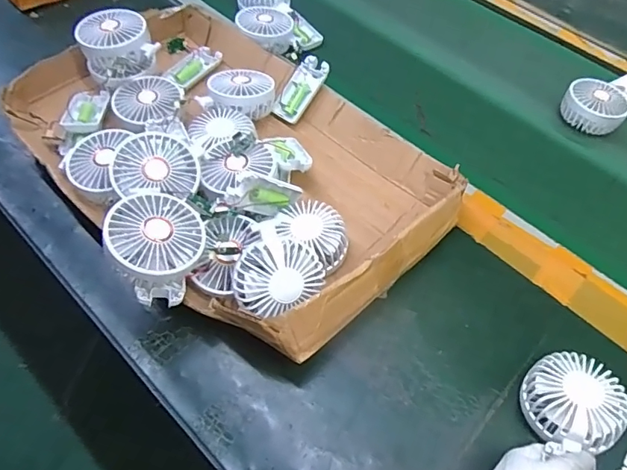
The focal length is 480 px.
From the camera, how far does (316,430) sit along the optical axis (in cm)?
44.4

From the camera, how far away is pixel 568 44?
0.800m

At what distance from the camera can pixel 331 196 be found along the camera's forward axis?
0.596 meters

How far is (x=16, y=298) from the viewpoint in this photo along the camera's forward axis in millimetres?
1230

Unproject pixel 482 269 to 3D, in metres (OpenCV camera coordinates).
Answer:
(0.197, 0.040, 0.549)

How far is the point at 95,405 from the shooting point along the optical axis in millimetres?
1116

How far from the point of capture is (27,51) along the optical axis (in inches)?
30.22

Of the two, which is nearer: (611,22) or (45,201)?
(45,201)

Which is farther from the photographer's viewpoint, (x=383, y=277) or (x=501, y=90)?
(x=501, y=90)

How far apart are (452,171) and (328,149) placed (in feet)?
0.562

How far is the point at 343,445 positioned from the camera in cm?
43.7

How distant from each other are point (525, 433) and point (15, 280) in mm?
1255

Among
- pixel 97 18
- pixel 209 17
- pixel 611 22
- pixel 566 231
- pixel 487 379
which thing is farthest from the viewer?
pixel 611 22

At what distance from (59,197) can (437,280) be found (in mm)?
460

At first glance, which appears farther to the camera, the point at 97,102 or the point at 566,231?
the point at 97,102

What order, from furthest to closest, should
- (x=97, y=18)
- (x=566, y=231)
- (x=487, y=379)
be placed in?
(x=97, y=18), (x=566, y=231), (x=487, y=379)

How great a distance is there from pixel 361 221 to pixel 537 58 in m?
0.459

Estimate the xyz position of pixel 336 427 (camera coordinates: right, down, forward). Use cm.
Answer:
(2.2, 18.0, 44.6)

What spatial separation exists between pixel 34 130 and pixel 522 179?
62.7cm

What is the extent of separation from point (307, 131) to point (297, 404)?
364mm

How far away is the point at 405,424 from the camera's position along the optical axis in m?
0.450

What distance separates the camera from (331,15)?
0.843m

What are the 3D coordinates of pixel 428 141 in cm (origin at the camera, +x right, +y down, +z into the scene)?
(16.0, -13.1, 66.0)
